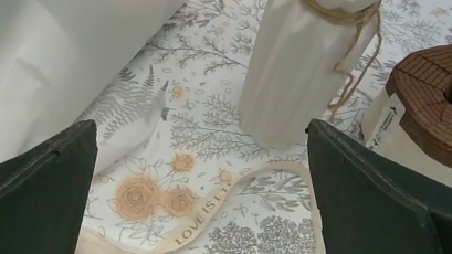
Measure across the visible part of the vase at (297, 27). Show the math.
Physical size ≈ 7.3 cm
Edges: (263, 14), (362, 52)
Apparent size = √((362 − 263)² + (52 − 14)²) = 106 px
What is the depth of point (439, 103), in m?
0.36
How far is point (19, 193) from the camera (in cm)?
8.9
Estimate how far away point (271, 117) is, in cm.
38.7
